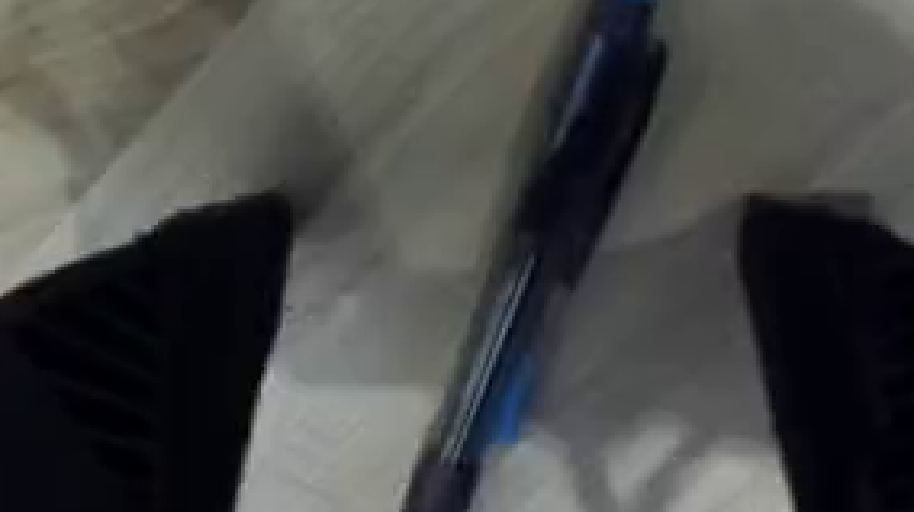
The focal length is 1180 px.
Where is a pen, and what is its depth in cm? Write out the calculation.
Position in the image: (551, 239)
Opposite edges: (494, 259), (575, 289)
Size in the image = sqrt((575 - 494)**2 + (289 - 259)**2) = 86 px
Actual size ~ 1.5 cm
Distance = focal length * actual size / size in the image = 1180 * 1.5 / 86 = 20.6 cm
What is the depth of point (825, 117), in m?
0.20
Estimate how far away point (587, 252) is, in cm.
20.3
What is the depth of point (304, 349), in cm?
21.5
